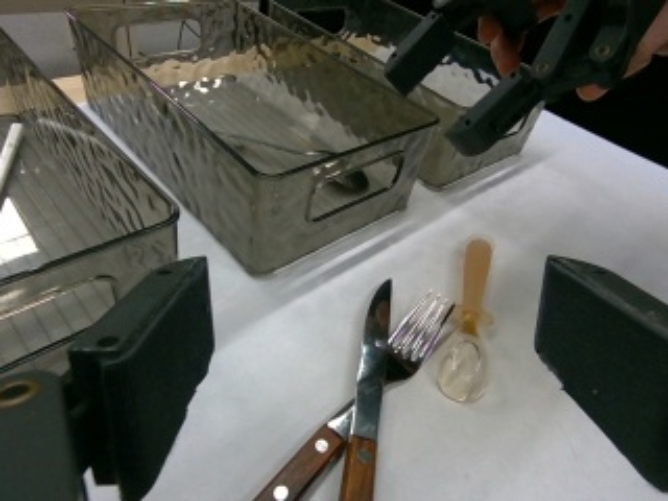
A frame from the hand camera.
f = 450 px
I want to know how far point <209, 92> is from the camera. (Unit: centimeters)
44 centimeters

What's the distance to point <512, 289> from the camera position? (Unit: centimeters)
31 centimeters

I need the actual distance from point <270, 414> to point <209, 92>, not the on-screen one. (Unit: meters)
0.34 meters

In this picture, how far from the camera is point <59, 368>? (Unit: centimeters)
20 centimeters

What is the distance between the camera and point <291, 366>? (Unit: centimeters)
24 centimeters

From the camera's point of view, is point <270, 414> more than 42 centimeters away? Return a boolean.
false

